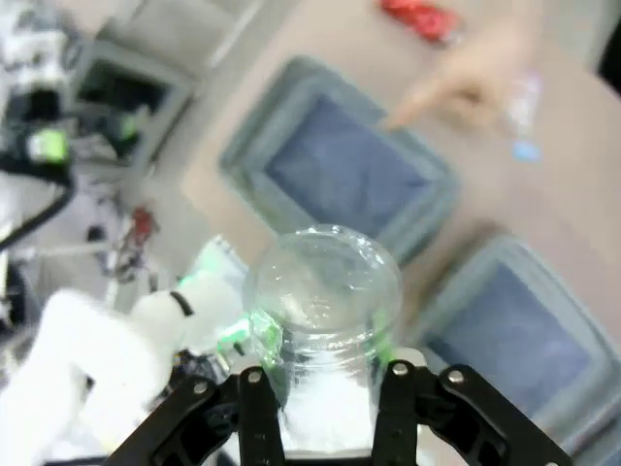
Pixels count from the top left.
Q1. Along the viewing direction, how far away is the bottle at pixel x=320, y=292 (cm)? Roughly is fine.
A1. 11 cm

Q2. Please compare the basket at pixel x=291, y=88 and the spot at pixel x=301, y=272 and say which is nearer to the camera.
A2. the spot at pixel x=301, y=272

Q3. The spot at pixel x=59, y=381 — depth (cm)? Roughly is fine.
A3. 38 cm

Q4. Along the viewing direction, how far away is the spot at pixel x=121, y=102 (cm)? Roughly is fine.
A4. 153 cm

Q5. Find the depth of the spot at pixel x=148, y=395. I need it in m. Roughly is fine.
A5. 0.42 m

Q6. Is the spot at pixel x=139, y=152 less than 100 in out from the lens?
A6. yes

